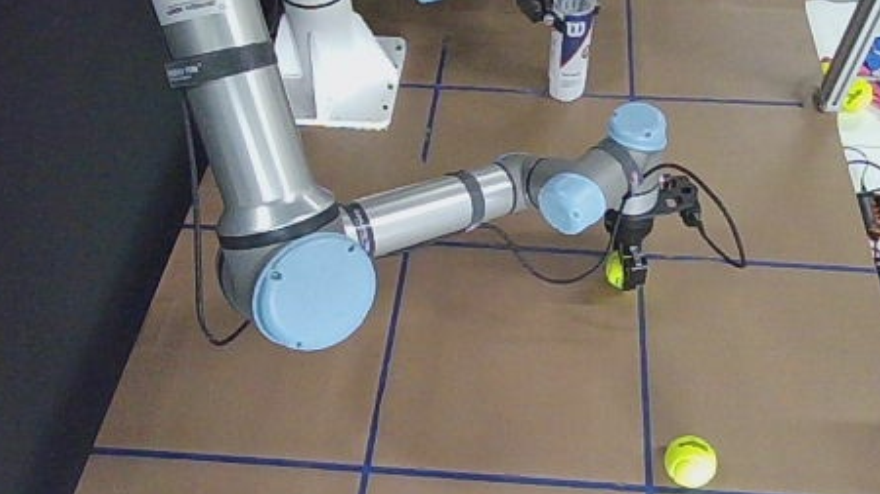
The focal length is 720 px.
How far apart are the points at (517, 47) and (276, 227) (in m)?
1.04
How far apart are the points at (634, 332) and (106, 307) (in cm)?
89.2
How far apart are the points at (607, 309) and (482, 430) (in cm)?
28.9
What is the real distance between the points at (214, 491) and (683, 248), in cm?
82.8
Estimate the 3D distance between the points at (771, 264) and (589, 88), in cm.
51.4
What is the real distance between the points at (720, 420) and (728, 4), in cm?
102.1
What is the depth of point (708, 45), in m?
1.56
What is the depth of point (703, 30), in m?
1.59
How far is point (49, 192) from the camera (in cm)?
102.9
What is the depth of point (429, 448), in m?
1.04
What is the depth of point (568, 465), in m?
1.02
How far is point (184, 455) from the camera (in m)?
1.03
